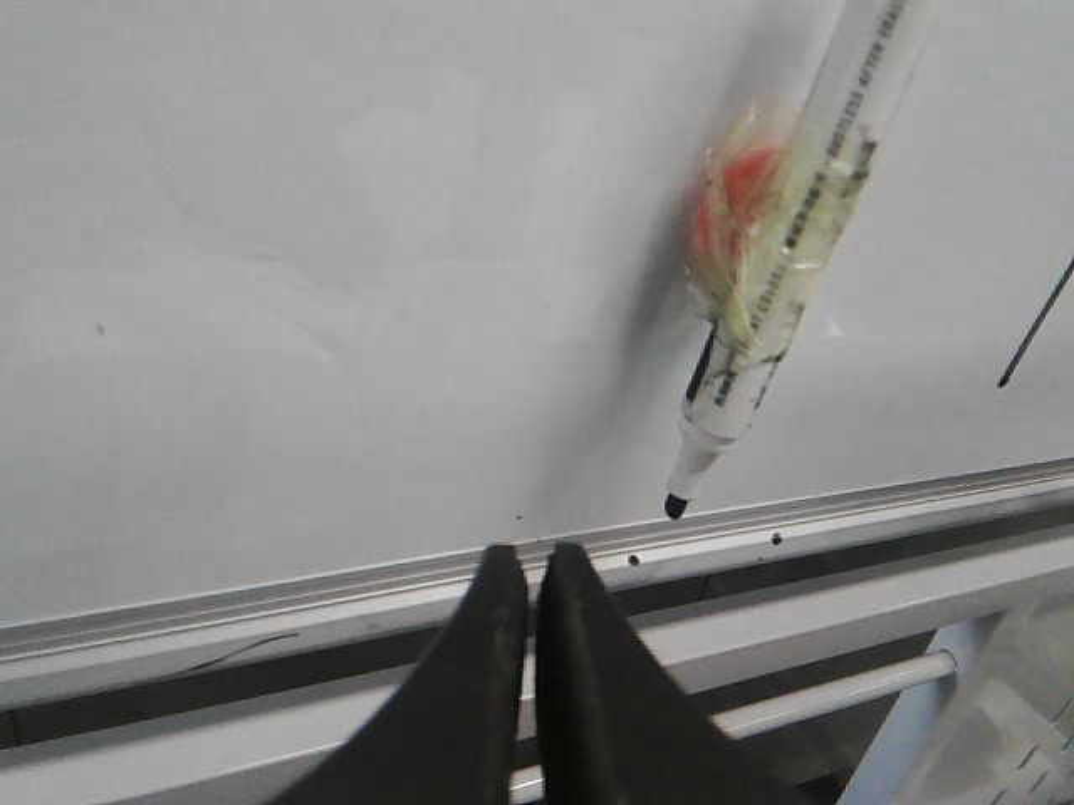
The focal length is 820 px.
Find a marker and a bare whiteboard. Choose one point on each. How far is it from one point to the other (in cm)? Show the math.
Marker: pixel (781, 193), depth ≈ 14.9 cm
Bare whiteboard: pixel (344, 306), depth ≈ 14.7 cm
Difference in the image plane ≈ 8.0 cm
Depth difference = 14.9 - 14.7 = 0.2 cm
Distance = sqrt(difference in the image plane^2 + depth difference^2) = sqrt(8.0^2 + 0.2^2) = 8.0 cm
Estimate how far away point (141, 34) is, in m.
0.115
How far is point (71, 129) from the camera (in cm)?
11.8
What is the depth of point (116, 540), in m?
0.153
